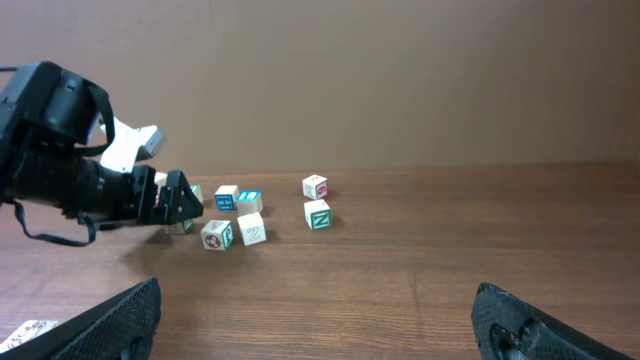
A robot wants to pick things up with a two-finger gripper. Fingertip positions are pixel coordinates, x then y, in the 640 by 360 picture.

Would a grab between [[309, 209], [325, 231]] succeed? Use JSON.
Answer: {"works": true}

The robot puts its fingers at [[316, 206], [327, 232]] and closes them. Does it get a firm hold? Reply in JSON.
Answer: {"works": true}

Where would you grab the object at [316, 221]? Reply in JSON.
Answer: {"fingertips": [[299, 223], [335, 215]]}

